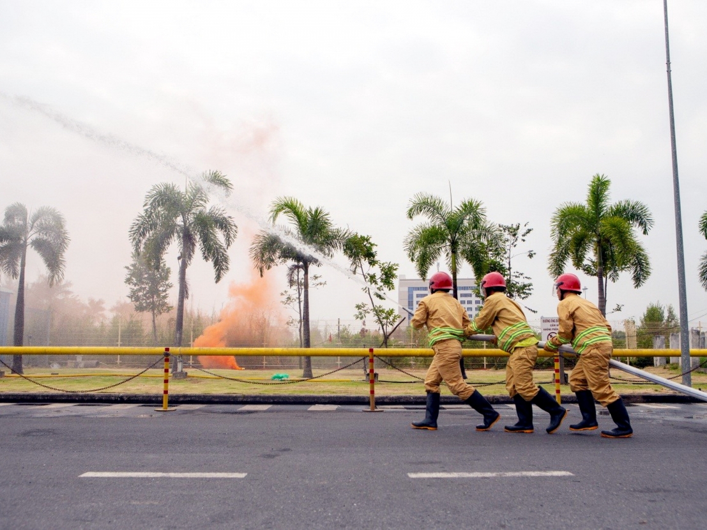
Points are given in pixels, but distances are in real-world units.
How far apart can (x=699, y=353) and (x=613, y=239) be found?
8001 millimetres

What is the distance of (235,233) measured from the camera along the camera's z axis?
19.6 m

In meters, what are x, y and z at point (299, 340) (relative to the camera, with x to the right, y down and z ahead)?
(-2.48, 3.46, 27.58)

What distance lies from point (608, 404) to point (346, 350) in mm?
4906

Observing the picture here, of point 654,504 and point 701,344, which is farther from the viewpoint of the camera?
point 701,344

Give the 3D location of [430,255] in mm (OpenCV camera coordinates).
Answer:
(2401, -309, 18856)

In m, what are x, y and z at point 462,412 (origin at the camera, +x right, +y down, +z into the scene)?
(1.70, 2.30, 9.37)

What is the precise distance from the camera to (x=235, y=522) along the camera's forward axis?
3388mm

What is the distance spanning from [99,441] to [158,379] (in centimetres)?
992

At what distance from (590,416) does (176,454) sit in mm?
4582

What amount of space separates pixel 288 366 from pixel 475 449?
21.7 m

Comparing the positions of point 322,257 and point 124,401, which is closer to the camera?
point 124,401

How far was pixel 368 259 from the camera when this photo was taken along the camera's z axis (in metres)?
20.0

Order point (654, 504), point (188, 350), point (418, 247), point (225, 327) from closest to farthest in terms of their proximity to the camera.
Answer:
1. point (654, 504)
2. point (188, 350)
3. point (418, 247)
4. point (225, 327)

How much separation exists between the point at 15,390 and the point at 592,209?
16.6 meters

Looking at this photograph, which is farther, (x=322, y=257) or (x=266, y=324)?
(x=266, y=324)

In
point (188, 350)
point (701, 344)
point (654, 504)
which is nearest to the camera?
point (654, 504)

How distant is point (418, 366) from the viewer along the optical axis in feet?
79.4

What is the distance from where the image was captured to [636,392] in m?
12.1

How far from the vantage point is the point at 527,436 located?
658 centimetres

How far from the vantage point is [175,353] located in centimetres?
1031

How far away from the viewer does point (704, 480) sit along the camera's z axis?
442 centimetres

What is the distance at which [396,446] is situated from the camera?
231 inches
